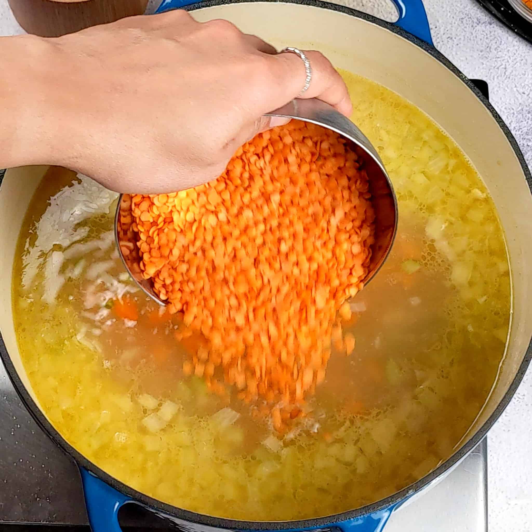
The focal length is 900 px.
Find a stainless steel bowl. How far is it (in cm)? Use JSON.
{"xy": [370, 165], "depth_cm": 39.0}
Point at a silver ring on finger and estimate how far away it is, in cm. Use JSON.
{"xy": [306, 64], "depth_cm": 33.0}
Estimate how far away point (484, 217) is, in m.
0.447
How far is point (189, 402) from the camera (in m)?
0.416
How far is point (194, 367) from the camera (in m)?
0.420
